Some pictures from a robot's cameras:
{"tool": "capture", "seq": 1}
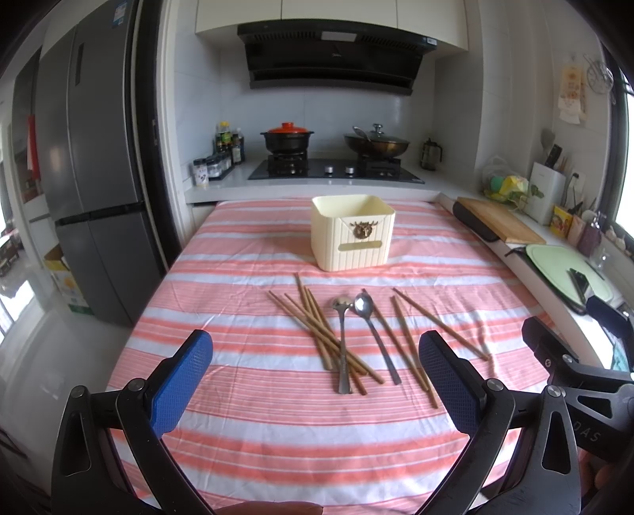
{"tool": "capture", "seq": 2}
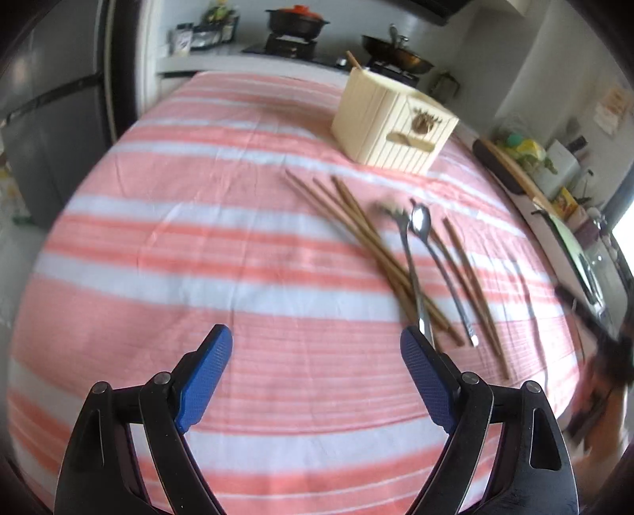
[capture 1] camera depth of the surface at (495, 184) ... 80.7 centimeters
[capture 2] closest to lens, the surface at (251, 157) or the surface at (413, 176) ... the surface at (251, 157)
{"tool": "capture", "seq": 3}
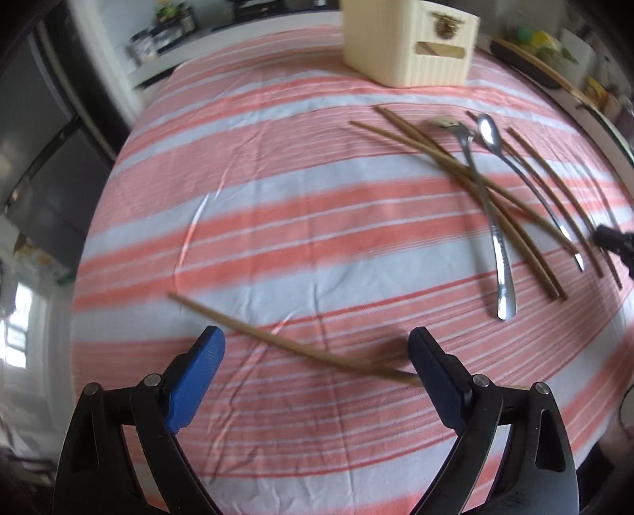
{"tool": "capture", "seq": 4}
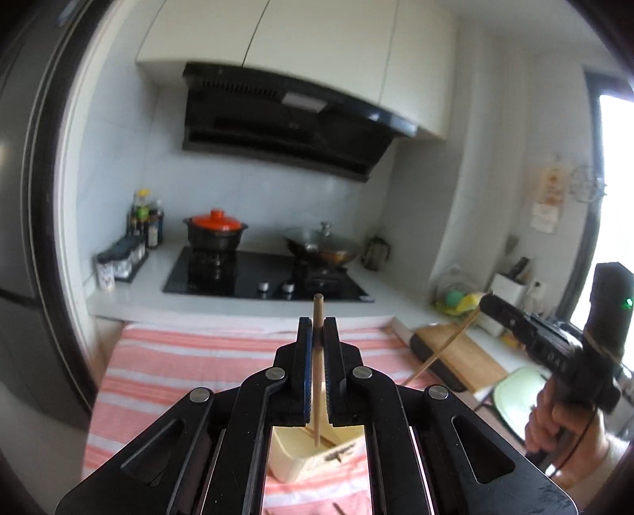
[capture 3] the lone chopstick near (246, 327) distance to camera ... 12.4 centimeters
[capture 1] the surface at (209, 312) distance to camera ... 40.6 centimeters
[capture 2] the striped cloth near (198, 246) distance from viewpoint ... 18.6 centimeters
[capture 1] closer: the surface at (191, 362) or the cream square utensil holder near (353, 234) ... the surface at (191, 362)
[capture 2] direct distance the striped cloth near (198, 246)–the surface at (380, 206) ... 20.6 centimeters
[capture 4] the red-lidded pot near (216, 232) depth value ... 77.3 centimeters
